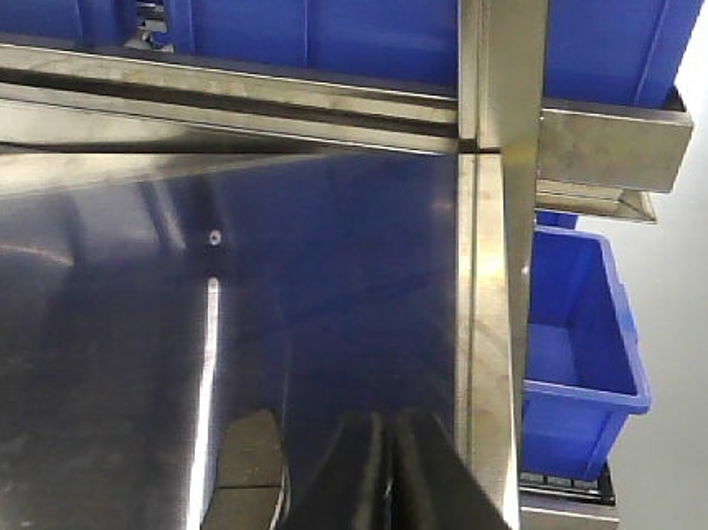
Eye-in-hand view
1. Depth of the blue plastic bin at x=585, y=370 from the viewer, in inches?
Roughly 50.3 in.
